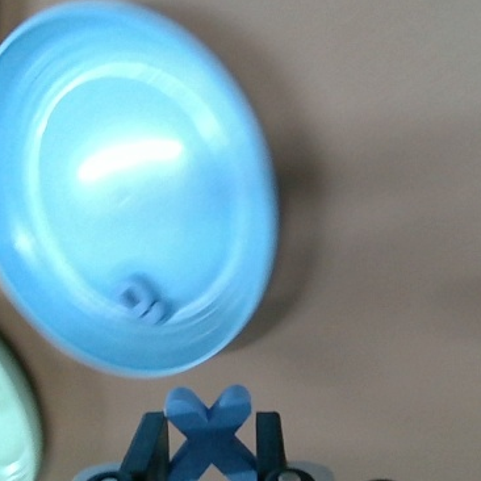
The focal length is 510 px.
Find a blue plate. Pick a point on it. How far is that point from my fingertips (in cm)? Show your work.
Where the fingertips would meet: at (211, 436), depth ≈ 16.4 cm
Blue plate: at (124, 196), depth ≈ 28.7 cm
Forward = object depth − fingertip depth = 28.7 − 16.4 = 12.3 cm
Right of the fingertips ≈ -5.7 cm
Down from the fingertips ≈ -9.1 cm
Distance = √(forward² + right² + down²) = √(12.3² + (-5.7)² + (-9.1)²) = 16.3 cm
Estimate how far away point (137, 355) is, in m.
0.300
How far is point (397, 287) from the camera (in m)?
0.239
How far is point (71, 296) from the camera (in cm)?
32.0
